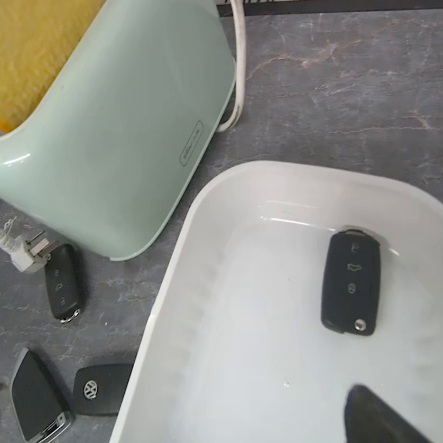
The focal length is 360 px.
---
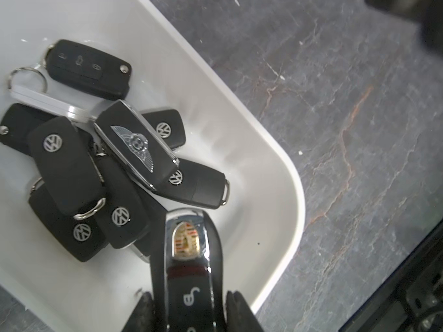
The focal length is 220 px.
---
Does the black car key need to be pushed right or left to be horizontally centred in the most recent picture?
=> Right
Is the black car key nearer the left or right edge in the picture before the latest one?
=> Right
